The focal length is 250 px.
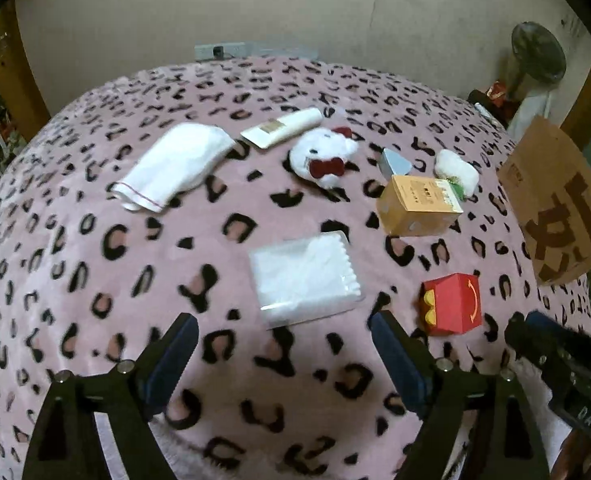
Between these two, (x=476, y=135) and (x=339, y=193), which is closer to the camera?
(x=339, y=193)

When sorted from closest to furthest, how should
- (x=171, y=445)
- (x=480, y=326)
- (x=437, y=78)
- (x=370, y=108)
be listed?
(x=171, y=445) < (x=480, y=326) < (x=370, y=108) < (x=437, y=78)

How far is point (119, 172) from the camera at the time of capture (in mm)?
239

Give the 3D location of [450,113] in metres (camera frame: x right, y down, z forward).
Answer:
(0.364, -0.297, 0.445)

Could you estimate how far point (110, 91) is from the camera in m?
0.399

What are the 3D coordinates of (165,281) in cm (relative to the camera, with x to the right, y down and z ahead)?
(-11.0, 3.5, 19.0)

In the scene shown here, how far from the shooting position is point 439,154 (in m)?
0.305

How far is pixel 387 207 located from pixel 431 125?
0.286m

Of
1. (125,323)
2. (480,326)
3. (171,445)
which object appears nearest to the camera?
(171,445)

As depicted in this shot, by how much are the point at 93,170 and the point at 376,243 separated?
1.168 ft

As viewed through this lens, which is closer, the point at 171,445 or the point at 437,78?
the point at 171,445

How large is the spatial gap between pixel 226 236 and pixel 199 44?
1.194 metres

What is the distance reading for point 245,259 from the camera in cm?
20.9

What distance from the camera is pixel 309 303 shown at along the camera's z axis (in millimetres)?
171

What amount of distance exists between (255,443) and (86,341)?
0.173m

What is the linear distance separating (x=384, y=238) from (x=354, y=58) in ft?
3.876

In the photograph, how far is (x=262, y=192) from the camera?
24.6 centimetres

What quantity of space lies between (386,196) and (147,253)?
23.8 centimetres

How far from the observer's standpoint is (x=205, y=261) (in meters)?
0.203

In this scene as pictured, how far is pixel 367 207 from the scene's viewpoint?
256 mm

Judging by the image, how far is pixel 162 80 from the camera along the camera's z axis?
1.340 feet

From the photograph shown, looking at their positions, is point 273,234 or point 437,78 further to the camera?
point 437,78

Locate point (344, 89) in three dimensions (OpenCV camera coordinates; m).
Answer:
(0.098, -0.294, 0.419)
